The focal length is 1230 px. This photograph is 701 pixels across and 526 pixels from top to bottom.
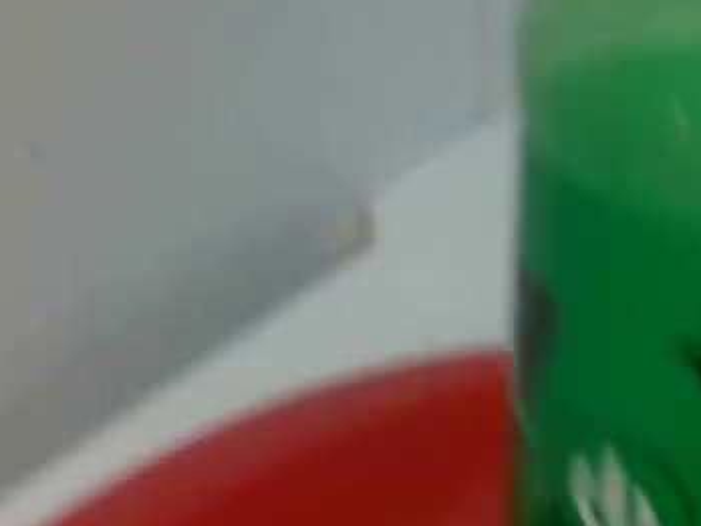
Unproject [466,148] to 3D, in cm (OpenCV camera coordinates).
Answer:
(5.3, -5.3, 56.6)

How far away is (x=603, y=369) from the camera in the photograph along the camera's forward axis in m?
0.092

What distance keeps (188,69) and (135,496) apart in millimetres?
165

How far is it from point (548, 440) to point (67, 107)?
0.278 m

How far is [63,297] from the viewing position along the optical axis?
0.376m

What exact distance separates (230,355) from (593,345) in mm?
304

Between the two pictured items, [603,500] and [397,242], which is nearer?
[603,500]

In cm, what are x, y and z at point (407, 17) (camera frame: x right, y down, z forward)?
(2.3, -9.9, 50.1)

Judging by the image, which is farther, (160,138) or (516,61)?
(516,61)

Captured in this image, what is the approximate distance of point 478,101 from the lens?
58.0cm

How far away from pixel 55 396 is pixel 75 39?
108mm

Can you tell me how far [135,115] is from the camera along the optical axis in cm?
38.0

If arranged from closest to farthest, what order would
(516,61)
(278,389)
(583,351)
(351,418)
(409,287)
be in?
(583,351), (351,418), (278,389), (409,287), (516,61)

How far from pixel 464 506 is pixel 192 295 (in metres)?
0.158

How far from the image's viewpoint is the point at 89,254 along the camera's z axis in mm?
380

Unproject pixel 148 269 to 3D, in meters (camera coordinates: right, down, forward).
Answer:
(-0.066, 0.002, 0.407)

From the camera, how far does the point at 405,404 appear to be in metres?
0.313

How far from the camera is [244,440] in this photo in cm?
29.3

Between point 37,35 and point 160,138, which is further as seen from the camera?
point 160,138

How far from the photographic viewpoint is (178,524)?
0.889ft

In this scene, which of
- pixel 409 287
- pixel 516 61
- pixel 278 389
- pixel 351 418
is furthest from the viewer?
pixel 516 61

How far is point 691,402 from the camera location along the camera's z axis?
0.286 ft
